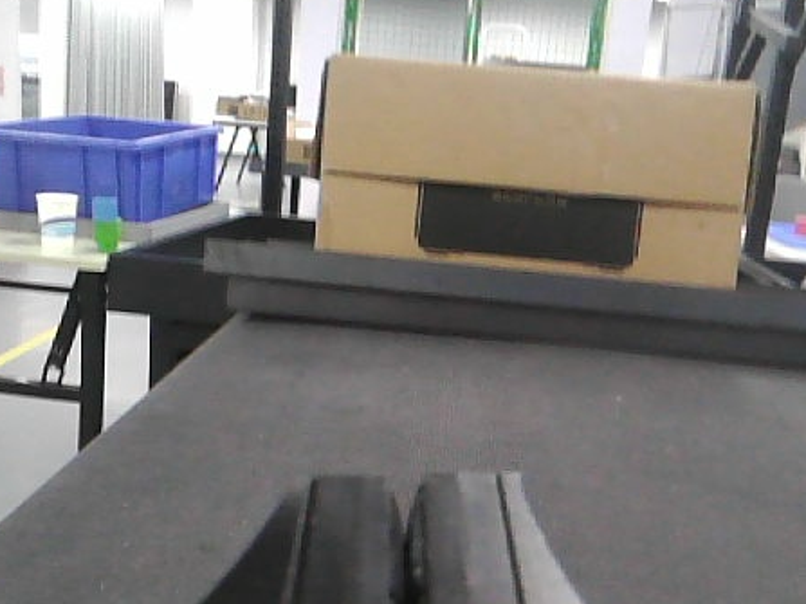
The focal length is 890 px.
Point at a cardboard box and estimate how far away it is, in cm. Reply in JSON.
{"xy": [615, 179], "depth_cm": 96.5}
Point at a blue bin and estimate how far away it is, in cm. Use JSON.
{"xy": [154, 164], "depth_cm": 148.4}
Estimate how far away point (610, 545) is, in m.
0.52
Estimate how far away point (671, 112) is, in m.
0.95
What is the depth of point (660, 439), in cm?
69.7
